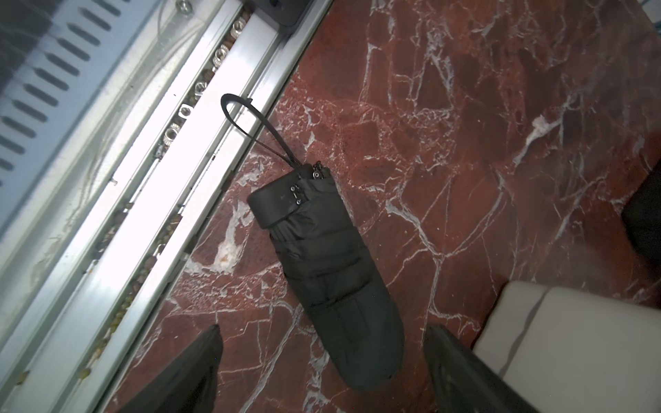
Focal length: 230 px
Would light from a torch held at the folded umbrella @ (328,272) have to travel left or right across the picture to reach the metal rail @ (200,150)? Return JSON.

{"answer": "left"}

Scanning the image left to right, which of the metal rail @ (200,150) or the folded umbrella @ (328,272) would the arm reach last? Return JSON.

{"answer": "the folded umbrella"}

If your eyes travel down the frame, which of the metal rail @ (200,150) or the folded umbrella @ (328,272) is the final one they meet? Return JSON.

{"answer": "the folded umbrella"}

With y measured downward from the top of the image, whose center has the lower y number, the metal rail @ (200,150) or the folded umbrella @ (328,272)? Return JSON.

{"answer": "the metal rail"}

